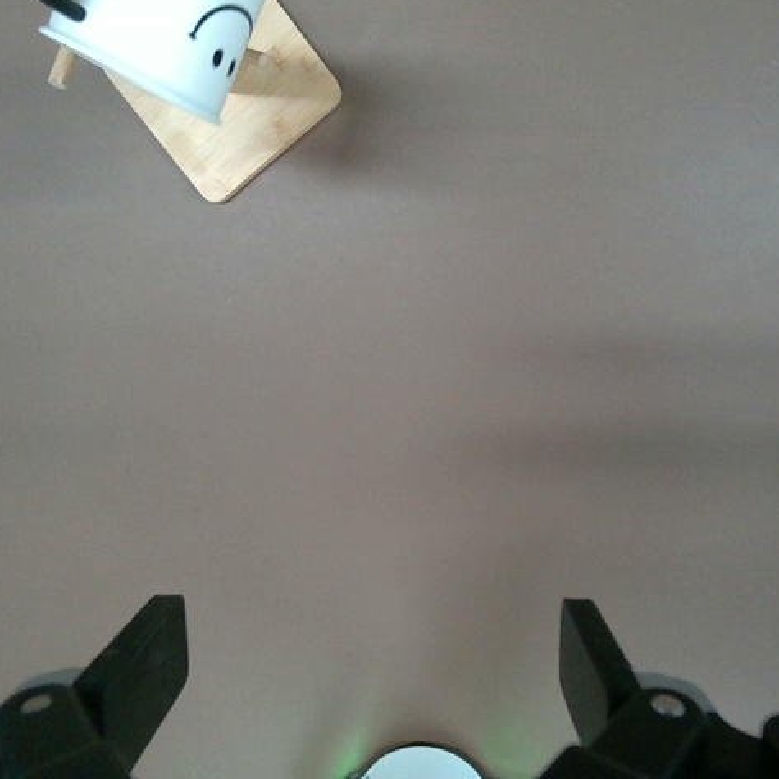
In the wrist image, what vertical offset does the white cup at [176, 45] have from the end effector's pointing axis? Answer: 22.0 cm up
Must the jaws be moved left so they line up with the white cup at [176, 45]? (Y/N) Answer: Y
How far should the end effector advance along its axis to be level with the white cup at [176, 45]? Answer: 16.6 cm
